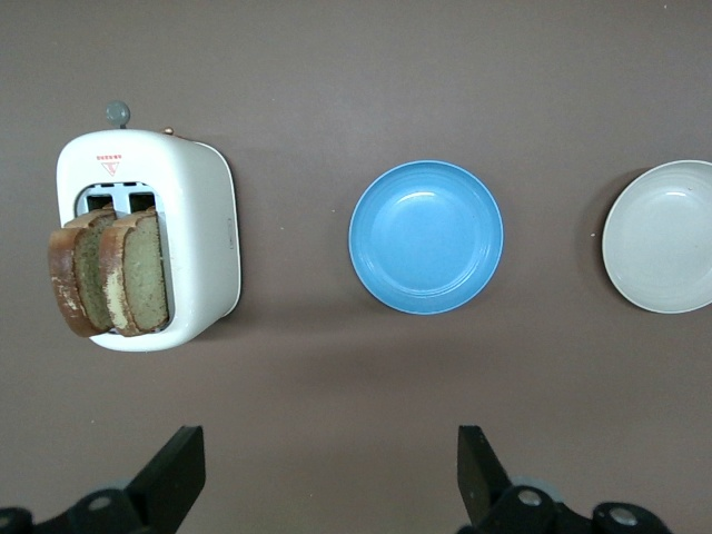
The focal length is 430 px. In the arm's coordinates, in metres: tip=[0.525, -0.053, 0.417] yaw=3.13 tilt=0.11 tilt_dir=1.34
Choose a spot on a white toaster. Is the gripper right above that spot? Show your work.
White toaster: at (196, 223)
Going straight down, the gripper lands at: (358, 259)
Error right in the picture ≈ -0.160 m
Error up in the picture ≈ 0.059 m
Picture right, in the arm's axes = (cos(yaw), sin(yaw)) = (cos(3.13), sin(3.13)) = (-1.000, 0.012)
Picture up, in the arm's axes = (-sin(yaw), cos(yaw)) = (-0.012, -1.000)
Move = error right × picture right + error up × picture up = -0.160 × (-1.000, 0.012) + 0.059 × (-0.012, -1.000) = (0.159, -0.061) m
New position = tip + move = (0.525, -0.053) + (0.159, -0.061) = (0.684, -0.114) m
Length of the move = √(0.159² + (-0.061)²) = 0.170 m
Lined up (within 0.02 m)? 0.170 ≥ 0.02, so no
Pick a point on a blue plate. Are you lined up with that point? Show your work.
Blue plate: at (426, 236)
Going straight down, the gripper lands at: (358, 259)
Error right in the picture ≈ 0.090 m
Error up in the picture ≈ 0.026 m
Picture right, in the arm's axes = (cos(yaw), sin(yaw)) = (cos(3.13), sin(3.13)) = (-1.000, 0.012)
Picture up, in the arm's axes = (-sin(yaw), cos(yaw)) = (-0.012, -1.000)
Move = error right × picture right + error up × picture up = 0.090 × (-1.000, 0.012) + 0.026 × (-0.012, -1.000) = (-0.090, -0.025) m
New position = tip + move = (0.525, -0.053) + (-0.090, -0.025) = (0.435, -0.078) m
Length of the move = √((-0.090)² + (-0.025)²) = 0.093 m
Lined up (within 0.02 m)? 0.093 ≥ 0.02, so no
